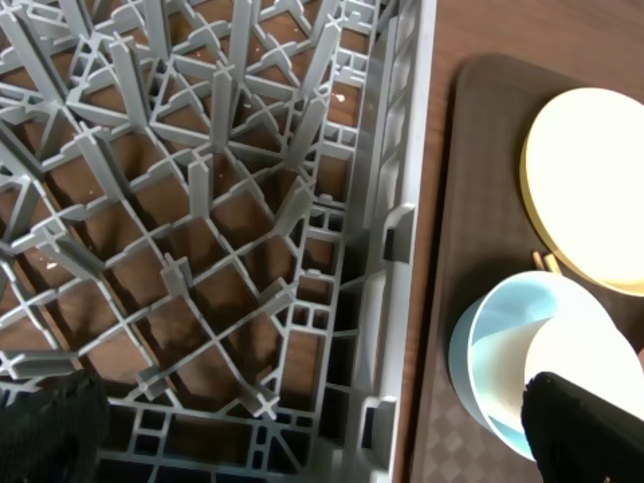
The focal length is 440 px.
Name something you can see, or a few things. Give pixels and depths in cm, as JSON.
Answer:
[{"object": "dish rack", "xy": [148, 201], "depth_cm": 28.7}]

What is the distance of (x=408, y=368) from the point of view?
0.31m

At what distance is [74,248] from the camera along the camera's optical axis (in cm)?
21.9

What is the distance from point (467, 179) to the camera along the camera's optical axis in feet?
1.17

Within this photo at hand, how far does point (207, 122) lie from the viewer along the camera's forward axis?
30.5 centimetres

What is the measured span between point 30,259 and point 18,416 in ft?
0.75

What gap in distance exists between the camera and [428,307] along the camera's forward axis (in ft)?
1.06

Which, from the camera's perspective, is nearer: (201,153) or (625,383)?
(625,383)

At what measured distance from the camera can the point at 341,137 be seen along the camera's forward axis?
32.5 cm

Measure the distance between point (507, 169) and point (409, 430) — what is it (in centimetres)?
22.4

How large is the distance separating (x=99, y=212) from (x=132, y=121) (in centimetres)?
6.5

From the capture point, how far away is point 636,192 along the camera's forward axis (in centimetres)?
39.4

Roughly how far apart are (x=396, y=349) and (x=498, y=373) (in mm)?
85

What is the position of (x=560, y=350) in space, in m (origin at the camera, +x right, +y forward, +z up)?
(0.127, 0.234, -0.058)

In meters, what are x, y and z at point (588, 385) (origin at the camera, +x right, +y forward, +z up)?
(0.142, 0.234, -0.077)

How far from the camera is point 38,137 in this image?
278 mm

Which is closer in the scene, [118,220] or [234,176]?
[118,220]

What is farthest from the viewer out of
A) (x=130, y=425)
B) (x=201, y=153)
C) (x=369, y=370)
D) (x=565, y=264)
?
(x=565, y=264)
